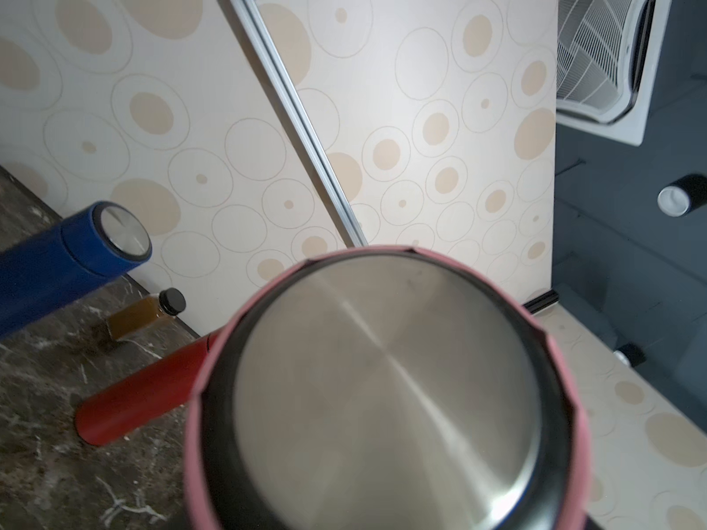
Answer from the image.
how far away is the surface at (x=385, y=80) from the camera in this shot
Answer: Roughly 21.0 inches
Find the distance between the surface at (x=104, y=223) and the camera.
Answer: Roughly 11.3 inches
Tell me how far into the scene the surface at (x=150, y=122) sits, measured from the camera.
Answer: Roughly 20.0 inches
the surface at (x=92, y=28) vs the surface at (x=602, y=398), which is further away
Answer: The surface at (x=602, y=398)
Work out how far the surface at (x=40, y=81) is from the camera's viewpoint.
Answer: Roughly 17.9 inches
